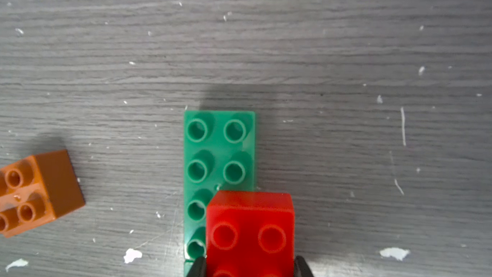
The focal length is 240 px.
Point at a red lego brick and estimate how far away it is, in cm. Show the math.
Location: (251, 220)
Edge pixels: (207, 267), (293, 268)
Size in the image = sqrt((293 - 207)**2 + (268 - 267)**2) = 86 px
True size ~ 3.0 cm
Distance from the camera = focal length * true size / size in the image = 240 * 3.0 / 86 = 8.4 cm
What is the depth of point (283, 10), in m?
0.115
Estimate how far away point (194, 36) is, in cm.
12.1
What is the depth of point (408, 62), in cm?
10.9
